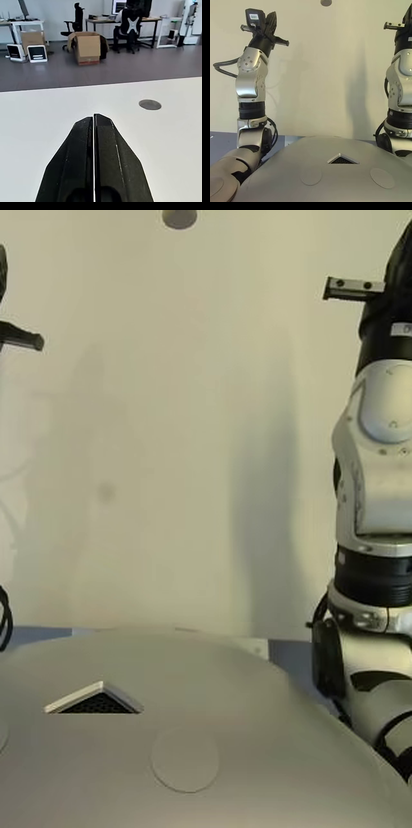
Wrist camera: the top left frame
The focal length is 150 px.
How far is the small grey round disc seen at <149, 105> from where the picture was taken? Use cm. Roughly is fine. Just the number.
41
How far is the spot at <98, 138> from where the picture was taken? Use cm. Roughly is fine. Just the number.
7
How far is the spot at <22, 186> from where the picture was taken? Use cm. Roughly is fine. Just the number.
20
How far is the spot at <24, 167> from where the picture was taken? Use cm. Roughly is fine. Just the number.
22
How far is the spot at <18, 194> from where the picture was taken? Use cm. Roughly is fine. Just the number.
19
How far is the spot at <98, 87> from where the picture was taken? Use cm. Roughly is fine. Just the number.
49
